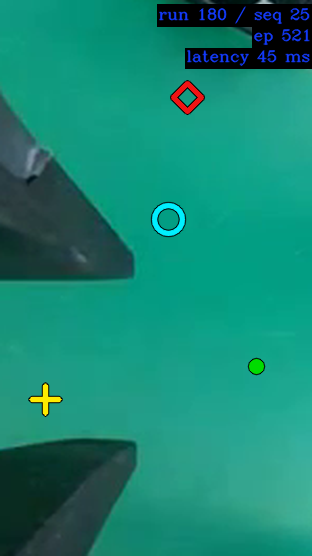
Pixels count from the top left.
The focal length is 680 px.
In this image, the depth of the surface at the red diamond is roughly 15 inches.
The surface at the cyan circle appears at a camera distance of 14 inches.
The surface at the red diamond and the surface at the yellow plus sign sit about 7 inches from each other.
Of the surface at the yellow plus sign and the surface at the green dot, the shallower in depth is the surface at the yellow plus sign.
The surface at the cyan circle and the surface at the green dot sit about 4 inches from each other.
